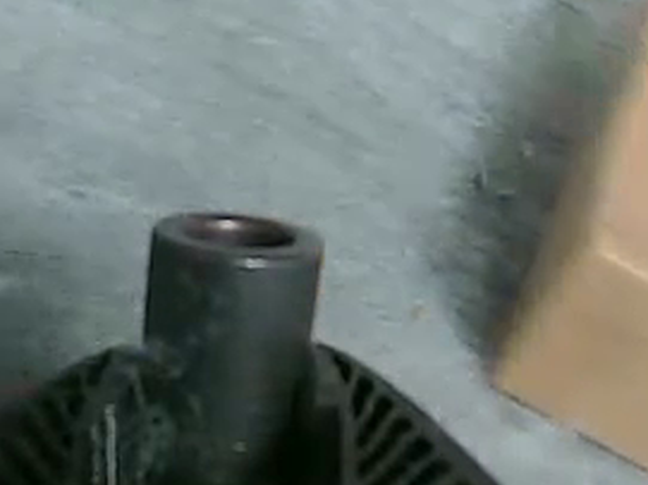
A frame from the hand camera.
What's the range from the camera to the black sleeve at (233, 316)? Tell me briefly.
4.5 in, roughly.

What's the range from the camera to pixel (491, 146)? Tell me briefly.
11.6 in, roughly.

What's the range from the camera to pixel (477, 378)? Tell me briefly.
9.6 in, roughly.

